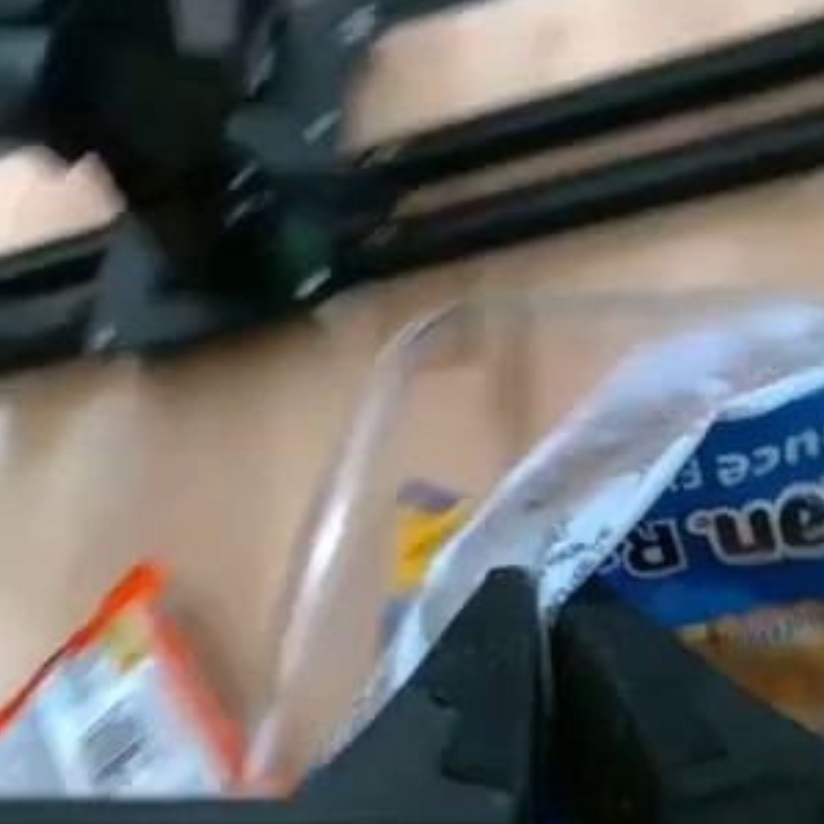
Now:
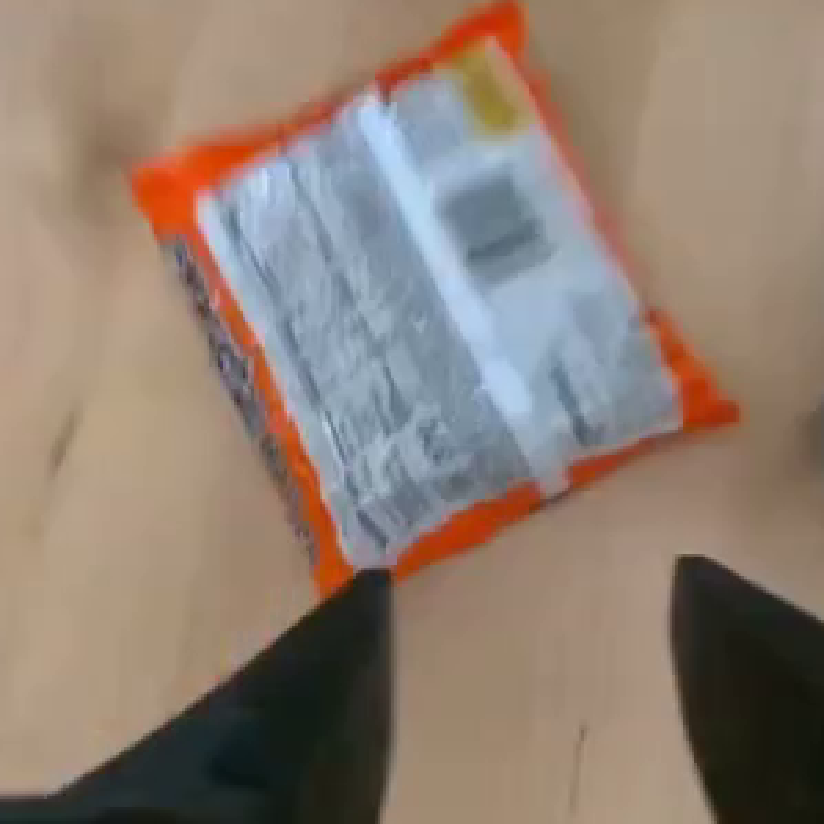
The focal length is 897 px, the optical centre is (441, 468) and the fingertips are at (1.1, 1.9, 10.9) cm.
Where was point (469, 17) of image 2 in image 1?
[114, 591]
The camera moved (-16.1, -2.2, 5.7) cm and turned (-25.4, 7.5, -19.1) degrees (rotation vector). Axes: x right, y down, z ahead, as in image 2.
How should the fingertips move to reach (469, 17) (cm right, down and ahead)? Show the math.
In image 1: (114, 591)
Lens distortion: small
With the camera's turn undone = (114, 591) rotated by (25.4, -7.5, 19.1) degrees = (-9, 30)
Parallax in x = -9 - 469 = -478 px
Pixels from centre = -9 - 441 = -450 px
Depth = (focal length * move right - pixels from centre * move ahead) / parallax = (897 * (-16.1) - (-450) * 5.7) / (-478) = (-14441.7 - (-2565)) / (-478) = -11876.7 / (-478) = 24.8 cm
Right of the camera = (x - centre x) * depth / focal length = (469 - 441) * 24.8 / 897 = 0.8 cm
Down from the camera = (y - centre y) * depth / focal length = (17 - 468) * 24.8 / 897 = -12.5 cm
Offset = (right, down, depth) - fingertips = (0.8, -12.5, 24.8) - (1.1, 1.9, 10.9) = (-0.3, -14.4, 13.9) cm
Would the fingertips close on that exact spot? no
